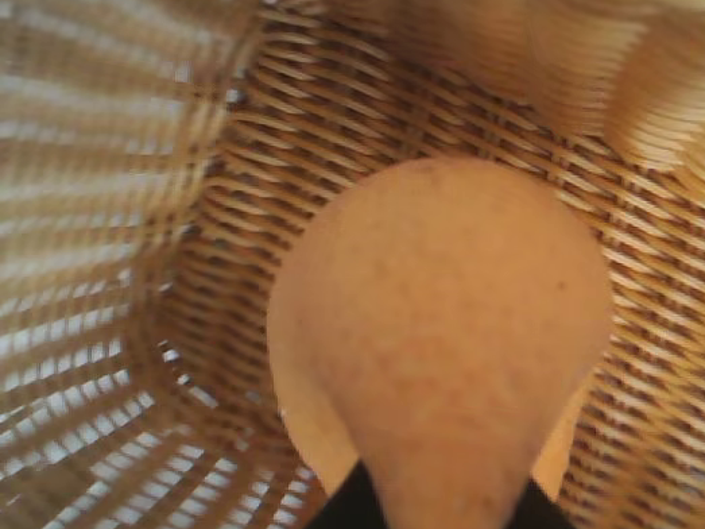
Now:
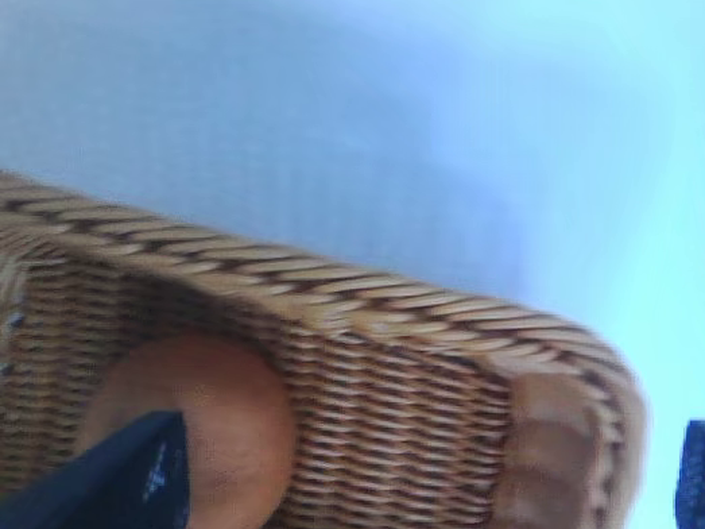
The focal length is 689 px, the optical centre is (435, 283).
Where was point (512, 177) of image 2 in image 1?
out of view
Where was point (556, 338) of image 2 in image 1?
out of view
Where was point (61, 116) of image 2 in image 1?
out of view
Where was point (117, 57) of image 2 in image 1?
out of view
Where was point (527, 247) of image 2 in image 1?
out of view
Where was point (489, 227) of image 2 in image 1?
out of view
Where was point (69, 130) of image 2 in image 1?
out of view
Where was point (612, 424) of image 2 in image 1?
out of view
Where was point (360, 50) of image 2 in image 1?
out of view
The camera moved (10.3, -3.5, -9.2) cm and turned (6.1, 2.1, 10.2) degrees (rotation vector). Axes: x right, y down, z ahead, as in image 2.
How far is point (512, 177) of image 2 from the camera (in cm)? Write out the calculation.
Same point in image 1: out of view, so can't triangulate
Depth by eye ≈ 28.6 cm
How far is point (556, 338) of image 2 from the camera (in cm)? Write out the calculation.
Same point in image 1: out of view, so can't triangulate
Depth by eye ≈ 19.7 cm
